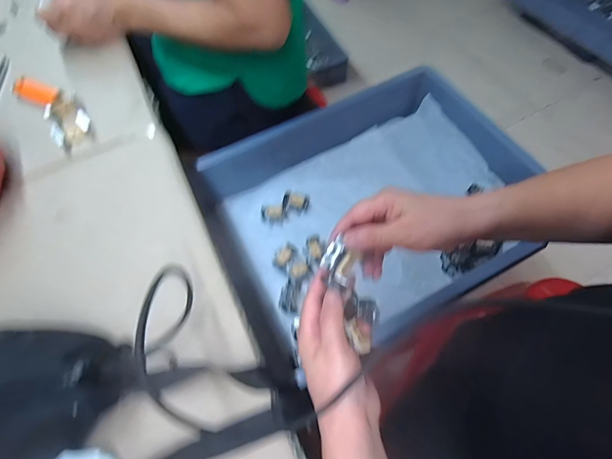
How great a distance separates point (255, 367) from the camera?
0.316 meters

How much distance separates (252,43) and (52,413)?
505mm

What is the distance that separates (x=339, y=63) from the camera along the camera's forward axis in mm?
1509

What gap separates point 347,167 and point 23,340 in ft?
1.916

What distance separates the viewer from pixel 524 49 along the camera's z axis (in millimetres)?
1687

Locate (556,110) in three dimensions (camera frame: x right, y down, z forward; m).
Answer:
(1.109, -0.525, 1.489)

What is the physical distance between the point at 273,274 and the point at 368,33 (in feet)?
5.846

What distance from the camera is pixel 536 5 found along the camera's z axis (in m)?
1.524

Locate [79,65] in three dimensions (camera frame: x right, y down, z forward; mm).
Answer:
(-374, -270, 586)

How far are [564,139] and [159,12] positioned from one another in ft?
5.508

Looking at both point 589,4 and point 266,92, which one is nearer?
point 266,92

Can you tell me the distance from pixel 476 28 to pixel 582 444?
76.06 inches

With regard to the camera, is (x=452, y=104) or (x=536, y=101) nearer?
(x=452, y=104)

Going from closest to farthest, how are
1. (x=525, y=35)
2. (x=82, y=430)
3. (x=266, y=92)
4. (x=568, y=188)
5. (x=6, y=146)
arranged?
(x=82, y=430)
(x=568, y=188)
(x=6, y=146)
(x=266, y=92)
(x=525, y=35)

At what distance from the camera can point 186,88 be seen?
0.620 m

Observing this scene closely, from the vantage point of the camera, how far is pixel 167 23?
0.535 metres

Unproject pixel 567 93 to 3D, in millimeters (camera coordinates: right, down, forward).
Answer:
(1147, -595, 1476)

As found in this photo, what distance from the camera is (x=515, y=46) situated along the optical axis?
5.560 feet

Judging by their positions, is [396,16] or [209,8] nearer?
[209,8]

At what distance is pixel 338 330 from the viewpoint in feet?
0.931

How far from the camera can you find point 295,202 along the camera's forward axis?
0.695 metres

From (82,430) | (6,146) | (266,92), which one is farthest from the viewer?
(266,92)

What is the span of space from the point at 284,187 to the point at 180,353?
43.0cm
